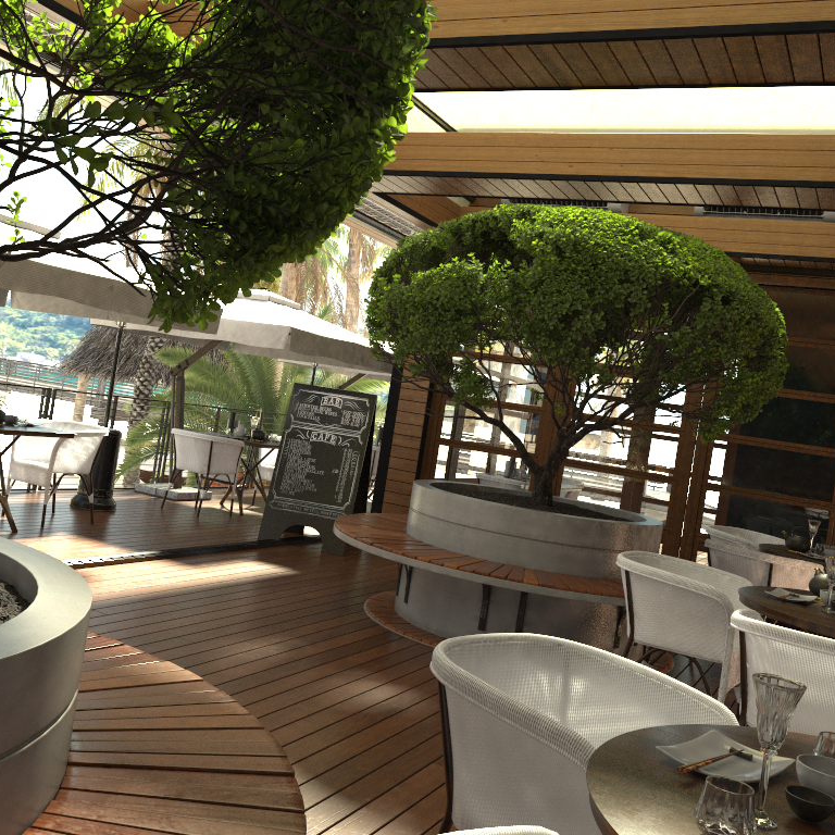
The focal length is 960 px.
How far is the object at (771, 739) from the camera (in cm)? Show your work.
Edges: (772, 673), (774, 830)
Physical size ≈ 25.2 cm
Size in the image = sqrt((774 - 772)^2 + (830 - 673)^2) = 157 px
Depth = focal length * physical size / size in the image = 960 * 25.2 / 157 = 154.1 cm
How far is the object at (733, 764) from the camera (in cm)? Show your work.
Edges: (657, 748), (794, 762)
Physical size ≈ 25.5 cm
Size in the image = sqrt((794 - 657)^2 + (762 - 748)^2) = 138 px
Depth = focal length * physical size / size in the image = 960 * 25.5 / 138 = 177.4 cm
